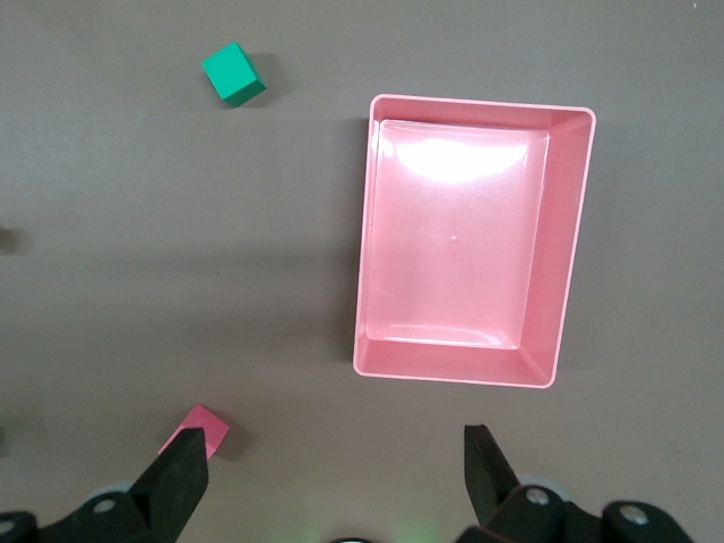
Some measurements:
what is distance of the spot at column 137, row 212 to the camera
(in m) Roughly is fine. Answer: 0.60 metres
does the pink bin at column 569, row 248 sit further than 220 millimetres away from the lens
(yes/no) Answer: yes
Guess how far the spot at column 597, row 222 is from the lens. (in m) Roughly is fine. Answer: 0.58 metres
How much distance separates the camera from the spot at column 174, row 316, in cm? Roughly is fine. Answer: 63 centimetres
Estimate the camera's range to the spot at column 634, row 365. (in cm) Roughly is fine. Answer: 62 centimetres
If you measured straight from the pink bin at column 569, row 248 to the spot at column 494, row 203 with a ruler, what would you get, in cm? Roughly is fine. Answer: 12 centimetres
